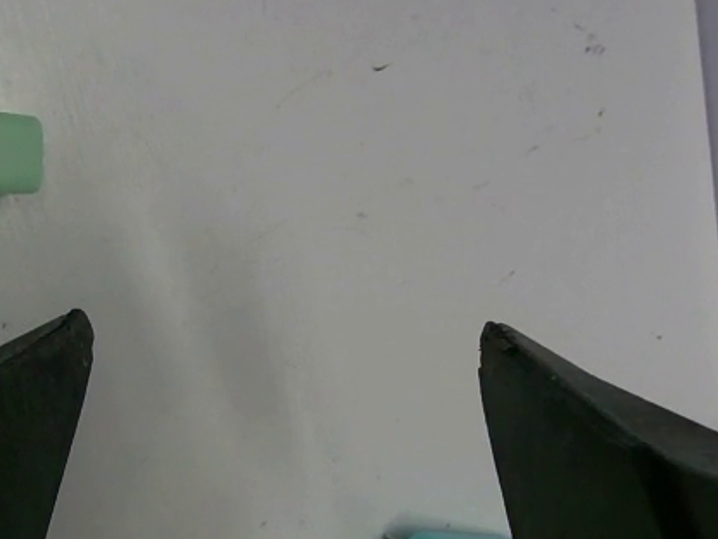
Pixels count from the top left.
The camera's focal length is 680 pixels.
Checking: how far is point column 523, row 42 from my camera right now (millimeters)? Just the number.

438

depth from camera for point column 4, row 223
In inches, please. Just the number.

9.5

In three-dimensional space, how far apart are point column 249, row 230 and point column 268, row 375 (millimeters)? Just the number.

71

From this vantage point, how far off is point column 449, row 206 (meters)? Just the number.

0.402

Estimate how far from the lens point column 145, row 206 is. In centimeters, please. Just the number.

27.9

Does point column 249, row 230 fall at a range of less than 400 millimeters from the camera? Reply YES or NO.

YES

